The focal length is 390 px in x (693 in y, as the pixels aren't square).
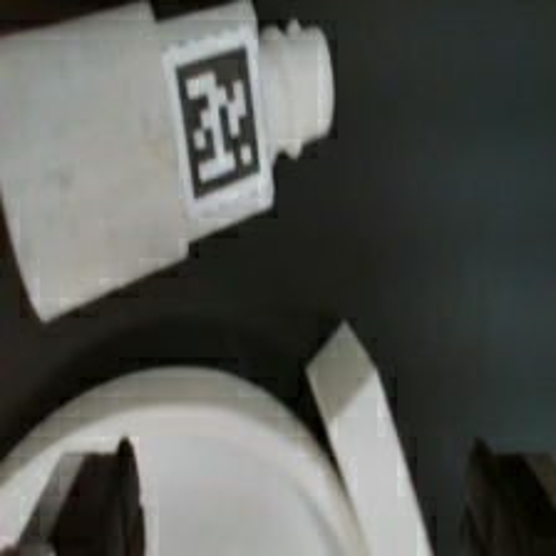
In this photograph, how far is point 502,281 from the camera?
0.18m

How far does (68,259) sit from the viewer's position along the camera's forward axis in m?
0.10

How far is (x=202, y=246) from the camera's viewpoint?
149mm

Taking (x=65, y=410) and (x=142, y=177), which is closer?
(x=142, y=177)

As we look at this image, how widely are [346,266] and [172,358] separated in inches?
2.87

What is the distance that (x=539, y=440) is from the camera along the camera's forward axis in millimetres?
200

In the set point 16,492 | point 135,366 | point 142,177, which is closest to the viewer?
point 142,177

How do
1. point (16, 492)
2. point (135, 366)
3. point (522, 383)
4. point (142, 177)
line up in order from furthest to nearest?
point (522, 383), point (135, 366), point (16, 492), point (142, 177)

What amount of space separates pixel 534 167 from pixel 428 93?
2.29 inches

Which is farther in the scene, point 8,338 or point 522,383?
point 522,383

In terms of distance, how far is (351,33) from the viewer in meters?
0.15

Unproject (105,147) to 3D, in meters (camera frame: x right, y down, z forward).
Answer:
(-0.043, -0.017, 0.096)

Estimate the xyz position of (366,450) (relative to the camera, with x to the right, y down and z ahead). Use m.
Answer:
(0.030, 0.036, 0.142)

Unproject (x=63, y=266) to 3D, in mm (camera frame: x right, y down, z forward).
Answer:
(-54, -1, 97)

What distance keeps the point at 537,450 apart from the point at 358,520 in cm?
11.5

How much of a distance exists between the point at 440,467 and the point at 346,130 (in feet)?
0.34

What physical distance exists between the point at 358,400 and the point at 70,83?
103mm

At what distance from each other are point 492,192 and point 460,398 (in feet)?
0.18

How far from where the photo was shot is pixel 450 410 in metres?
0.18

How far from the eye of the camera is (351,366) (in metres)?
0.15

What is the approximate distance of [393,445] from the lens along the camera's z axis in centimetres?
14.3

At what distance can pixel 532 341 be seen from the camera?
190 millimetres

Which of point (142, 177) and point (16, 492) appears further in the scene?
point (16, 492)
